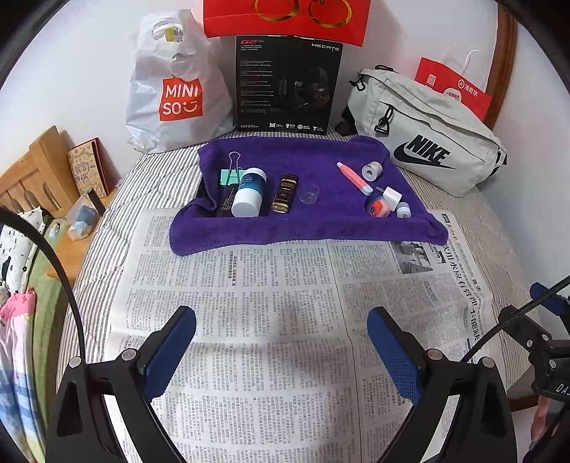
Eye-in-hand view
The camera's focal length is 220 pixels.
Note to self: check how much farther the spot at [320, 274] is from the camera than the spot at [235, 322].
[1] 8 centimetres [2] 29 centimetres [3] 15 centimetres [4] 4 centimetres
4
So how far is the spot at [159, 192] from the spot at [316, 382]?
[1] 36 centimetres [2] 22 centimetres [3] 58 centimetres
1
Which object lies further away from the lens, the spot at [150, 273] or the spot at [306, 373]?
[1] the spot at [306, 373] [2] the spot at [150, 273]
2
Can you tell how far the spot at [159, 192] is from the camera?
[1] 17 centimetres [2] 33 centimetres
2
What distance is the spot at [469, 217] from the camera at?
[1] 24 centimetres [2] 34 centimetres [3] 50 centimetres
2
